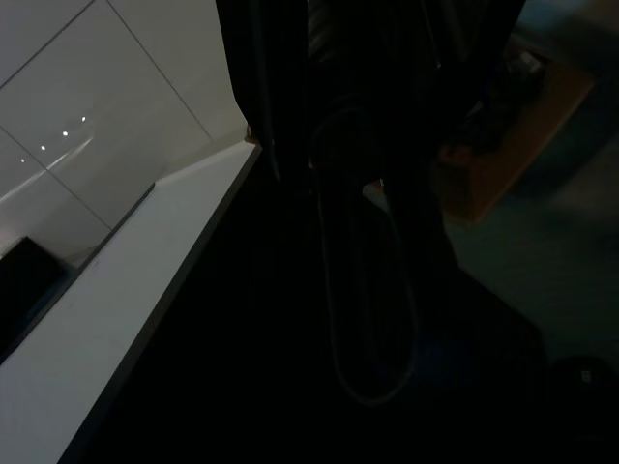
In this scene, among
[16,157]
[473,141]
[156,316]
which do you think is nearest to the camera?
[156,316]

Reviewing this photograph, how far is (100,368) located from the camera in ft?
1.345

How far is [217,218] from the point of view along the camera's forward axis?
548 millimetres

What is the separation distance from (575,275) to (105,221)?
117.8 cm

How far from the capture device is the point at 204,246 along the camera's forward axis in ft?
1.654

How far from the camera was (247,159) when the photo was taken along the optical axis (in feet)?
2.240

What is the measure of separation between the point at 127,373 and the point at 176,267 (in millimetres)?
153

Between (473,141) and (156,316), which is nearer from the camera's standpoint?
(156,316)

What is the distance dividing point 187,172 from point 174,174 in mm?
55

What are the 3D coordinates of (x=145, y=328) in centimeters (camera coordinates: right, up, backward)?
(-18.2, -10.0, -42.5)

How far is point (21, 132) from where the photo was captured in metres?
0.900

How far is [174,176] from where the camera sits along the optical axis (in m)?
0.869

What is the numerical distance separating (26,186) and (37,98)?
0.955 feet

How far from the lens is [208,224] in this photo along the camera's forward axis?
1.795 ft

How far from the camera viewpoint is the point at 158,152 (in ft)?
2.834

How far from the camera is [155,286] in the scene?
0.488 meters

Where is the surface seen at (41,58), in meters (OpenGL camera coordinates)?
(-0.551, 0.371, -0.780)

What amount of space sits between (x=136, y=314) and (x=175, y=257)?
0.094 metres

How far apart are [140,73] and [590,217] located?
0.977 meters

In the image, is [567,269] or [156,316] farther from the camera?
[567,269]

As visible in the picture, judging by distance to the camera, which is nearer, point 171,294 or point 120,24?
point 171,294

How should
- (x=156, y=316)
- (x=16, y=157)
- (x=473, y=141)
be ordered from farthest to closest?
(x=16, y=157)
(x=473, y=141)
(x=156, y=316)

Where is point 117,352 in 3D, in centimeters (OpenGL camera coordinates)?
(-21.0, -12.5, -41.7)
